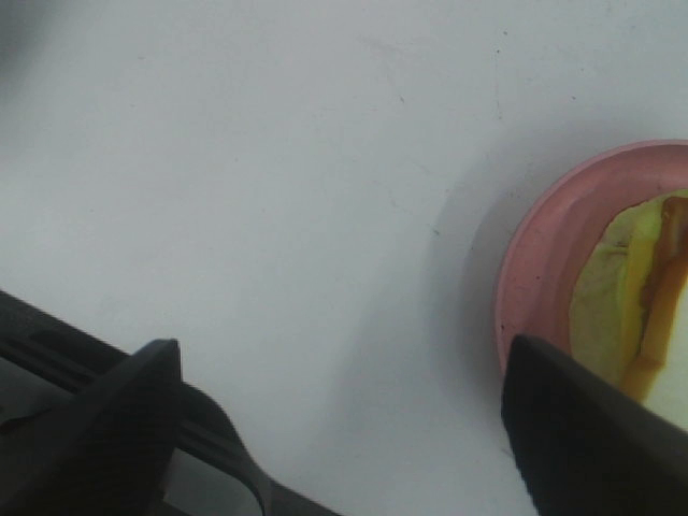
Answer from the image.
<question>Relative to where the hand is now, is the sandwich left or right? Return JSON.</question>
<answer>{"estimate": "right"}</answer>
<question>Forward distance along the tool axis, fingertips to the sandwich? [meters] Return JSON.</question>
<answer>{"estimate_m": 0.148}</answer>
<question>Looking at this frame, how far are the fingertips from the round pink plate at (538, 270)? [meters] Return JSON.</question>
<answer>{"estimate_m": 0.219}</answer>
